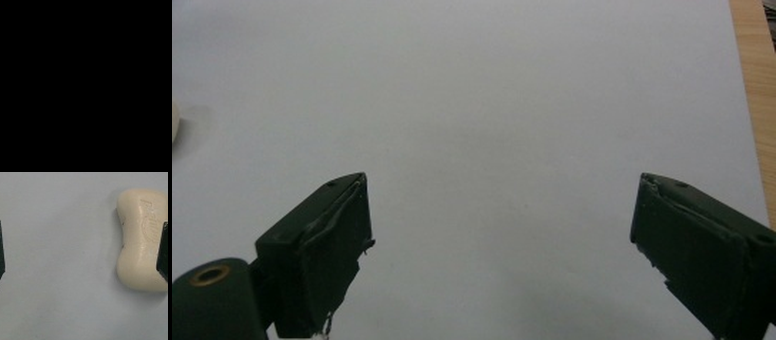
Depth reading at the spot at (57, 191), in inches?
Along the camera's viewing axis, the spot at (57, 191) is 8.8 inches out.
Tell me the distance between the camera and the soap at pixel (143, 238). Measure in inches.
The distance from the camera to the soap at pixel (143, 238) comes out to 7.4 inches.
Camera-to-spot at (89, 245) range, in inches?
Judging by eye, the spot at (89, 245) is 8.3 inches from the camera.
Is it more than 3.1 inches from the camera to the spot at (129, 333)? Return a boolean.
true
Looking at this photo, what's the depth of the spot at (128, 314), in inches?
The spot at (128, 314) sits 7.8 inches from the camera.
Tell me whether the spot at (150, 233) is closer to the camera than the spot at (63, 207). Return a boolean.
true
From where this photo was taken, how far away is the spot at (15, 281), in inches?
From the viewpoint of this photo, the spot at (15, 281) is 7.5 inches away.
